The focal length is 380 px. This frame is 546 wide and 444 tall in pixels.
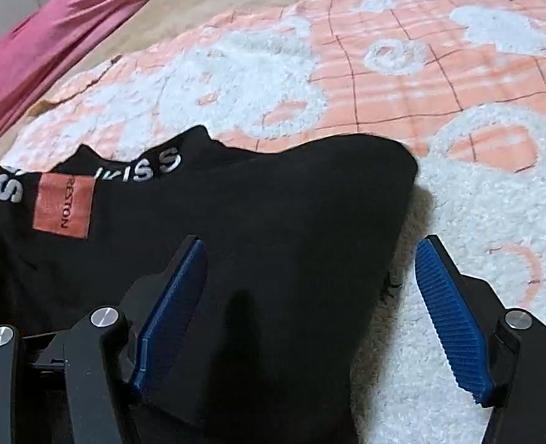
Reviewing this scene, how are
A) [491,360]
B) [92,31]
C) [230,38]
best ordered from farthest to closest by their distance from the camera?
[92,31], [230,38], [491,360]

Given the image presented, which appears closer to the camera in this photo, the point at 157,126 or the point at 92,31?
the point at 157,126

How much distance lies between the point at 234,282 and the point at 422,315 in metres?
0.090

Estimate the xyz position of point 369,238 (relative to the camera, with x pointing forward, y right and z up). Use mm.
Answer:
(179, 46, -8)

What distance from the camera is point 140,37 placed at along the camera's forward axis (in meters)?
0.675

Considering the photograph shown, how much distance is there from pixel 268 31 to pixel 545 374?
1.554 ft

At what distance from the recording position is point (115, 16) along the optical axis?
33.16 inches

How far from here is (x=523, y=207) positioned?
0.180 m

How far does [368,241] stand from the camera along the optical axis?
0.178m

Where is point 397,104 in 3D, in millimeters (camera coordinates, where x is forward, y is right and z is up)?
(276, 97, 90)

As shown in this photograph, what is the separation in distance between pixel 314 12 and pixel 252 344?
17.54 inches

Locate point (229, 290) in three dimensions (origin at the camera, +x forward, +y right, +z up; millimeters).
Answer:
(173, -20, -32)

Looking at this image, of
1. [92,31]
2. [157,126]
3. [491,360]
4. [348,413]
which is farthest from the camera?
[92,31]

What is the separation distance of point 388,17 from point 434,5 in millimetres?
65

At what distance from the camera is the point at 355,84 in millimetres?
310

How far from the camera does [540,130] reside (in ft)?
0.671

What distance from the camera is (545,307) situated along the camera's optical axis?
5.58 inches

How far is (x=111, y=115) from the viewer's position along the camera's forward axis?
0.433 meters

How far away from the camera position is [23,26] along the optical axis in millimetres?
1011

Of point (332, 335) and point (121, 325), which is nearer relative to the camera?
point (121, 325)

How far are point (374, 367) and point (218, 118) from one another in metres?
0.263

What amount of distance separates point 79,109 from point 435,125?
1.576 feet

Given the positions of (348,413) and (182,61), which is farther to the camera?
(182,61)
